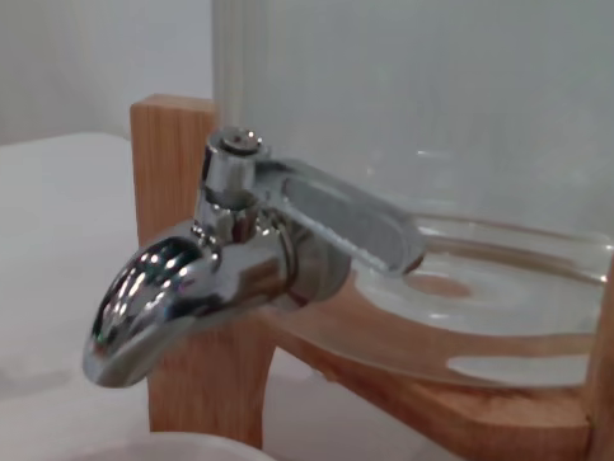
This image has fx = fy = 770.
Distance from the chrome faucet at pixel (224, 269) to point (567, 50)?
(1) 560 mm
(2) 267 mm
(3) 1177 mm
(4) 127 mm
4

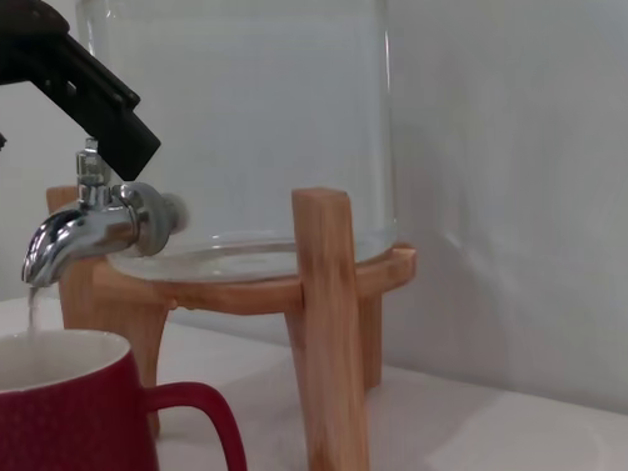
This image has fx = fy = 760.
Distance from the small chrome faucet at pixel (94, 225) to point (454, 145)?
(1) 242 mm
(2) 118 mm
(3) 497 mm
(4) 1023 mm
1

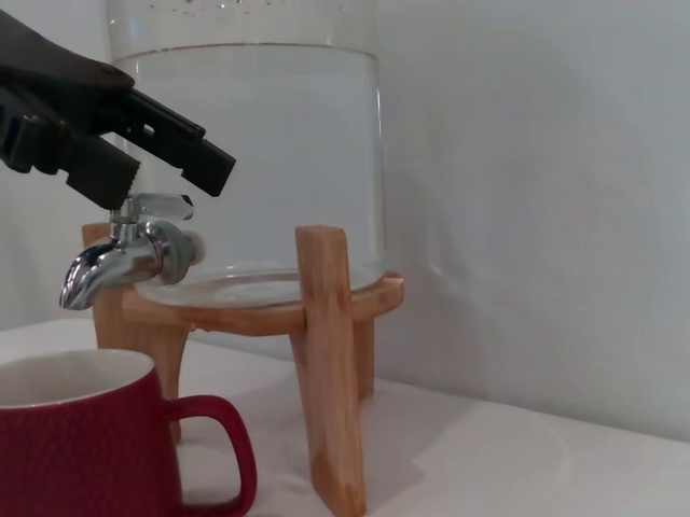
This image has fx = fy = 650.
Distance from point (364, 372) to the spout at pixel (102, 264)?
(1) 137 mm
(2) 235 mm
2

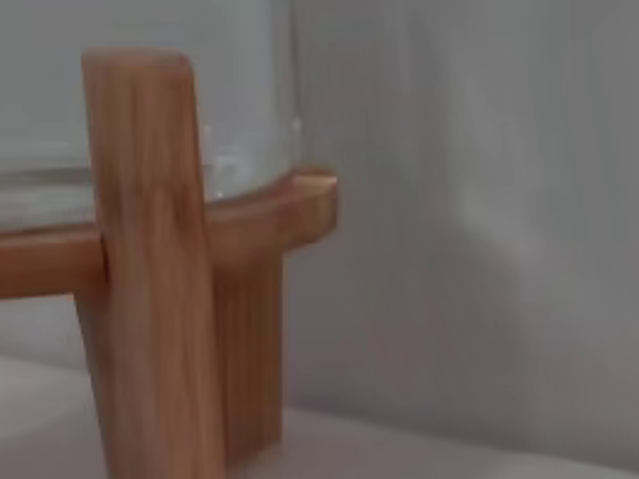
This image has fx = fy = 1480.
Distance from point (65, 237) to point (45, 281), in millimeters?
11 mm

